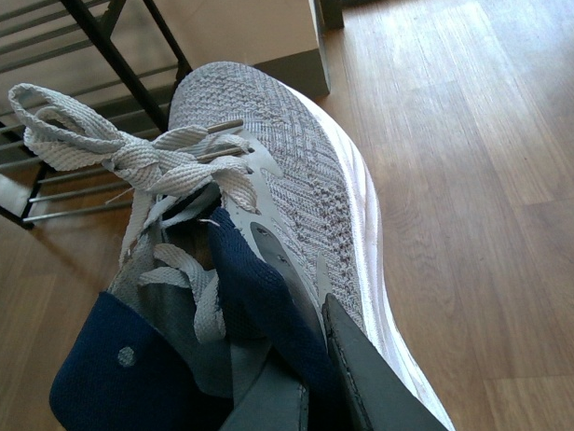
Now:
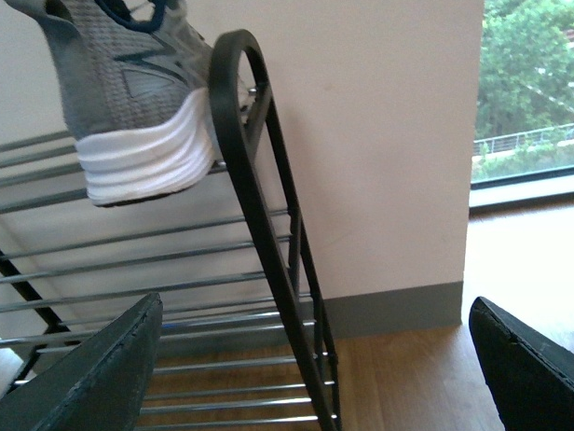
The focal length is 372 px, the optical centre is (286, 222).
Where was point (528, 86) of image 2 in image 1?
out of view
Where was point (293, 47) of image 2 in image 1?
out of view
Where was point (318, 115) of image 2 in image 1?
out of view
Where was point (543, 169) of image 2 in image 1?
out of view
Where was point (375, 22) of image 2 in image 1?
out of view
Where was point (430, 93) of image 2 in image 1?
out of view
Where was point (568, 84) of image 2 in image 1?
out of view
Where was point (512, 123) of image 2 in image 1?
out of view
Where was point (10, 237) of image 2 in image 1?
out of view
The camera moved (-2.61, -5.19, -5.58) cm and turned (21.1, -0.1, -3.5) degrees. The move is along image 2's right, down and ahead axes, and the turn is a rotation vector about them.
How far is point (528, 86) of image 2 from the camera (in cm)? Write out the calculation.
Same point in image 1: out of view, so can't triangulate
Depth ≈ 92.2 cm
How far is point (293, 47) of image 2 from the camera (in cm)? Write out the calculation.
Same point in image 1: out of view, so can't triangulate
Depth ≈ 43.5 cm
